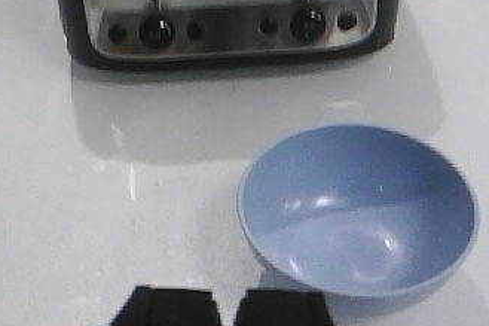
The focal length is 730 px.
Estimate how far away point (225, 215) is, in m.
0.488
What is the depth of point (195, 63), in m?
0.577
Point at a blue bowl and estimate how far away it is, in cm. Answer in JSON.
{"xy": [355, 210], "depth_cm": 47.7}
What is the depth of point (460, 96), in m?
0.561
